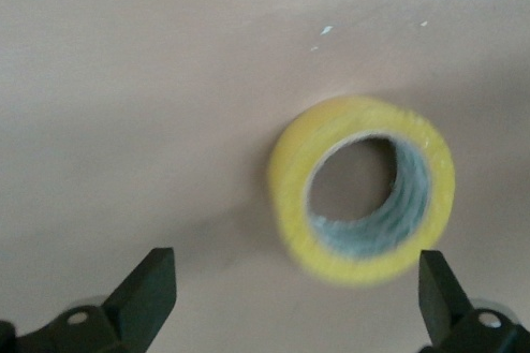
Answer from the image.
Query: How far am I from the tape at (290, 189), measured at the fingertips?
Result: Approximately 6.4 centimeters.
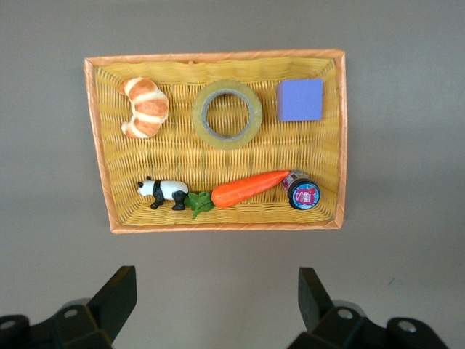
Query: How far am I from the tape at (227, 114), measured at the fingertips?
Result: Approximately 37.4 centimeters.
